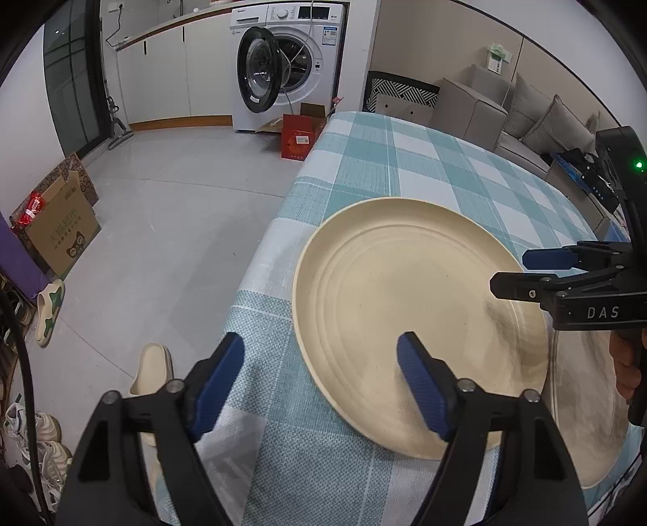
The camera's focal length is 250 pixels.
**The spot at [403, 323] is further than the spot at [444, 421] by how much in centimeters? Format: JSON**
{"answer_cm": 9.2}

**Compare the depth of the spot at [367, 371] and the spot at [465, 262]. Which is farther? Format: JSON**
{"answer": "spot at [465, 262]"}

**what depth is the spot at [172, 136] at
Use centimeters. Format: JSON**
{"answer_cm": 134.4}

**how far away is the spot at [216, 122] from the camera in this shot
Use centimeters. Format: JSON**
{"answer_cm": 139.1}

